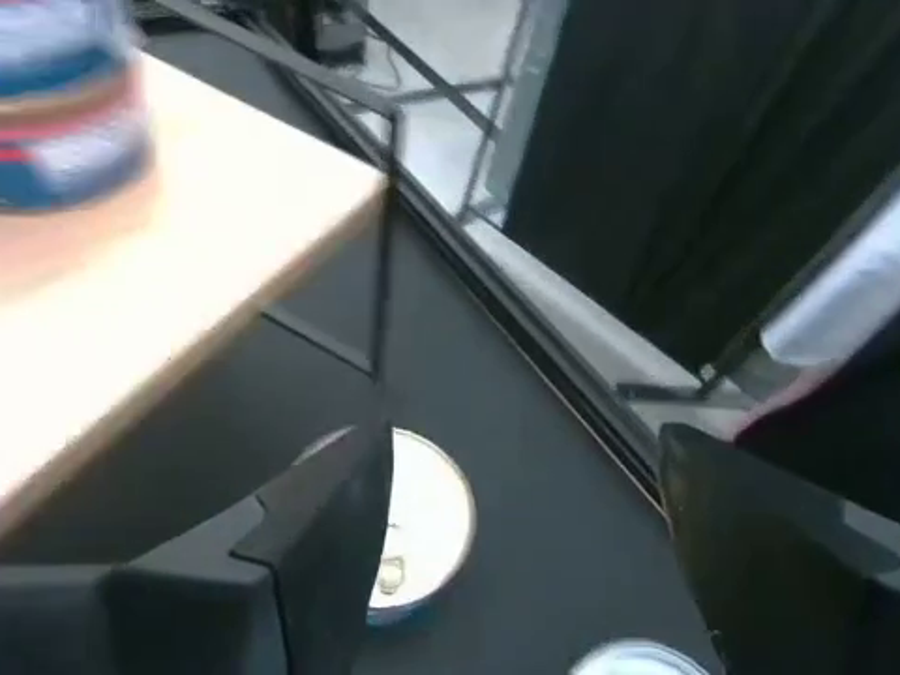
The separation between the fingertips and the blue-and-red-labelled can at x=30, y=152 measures 19.1 centimeters.
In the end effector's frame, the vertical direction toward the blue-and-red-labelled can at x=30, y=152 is up.
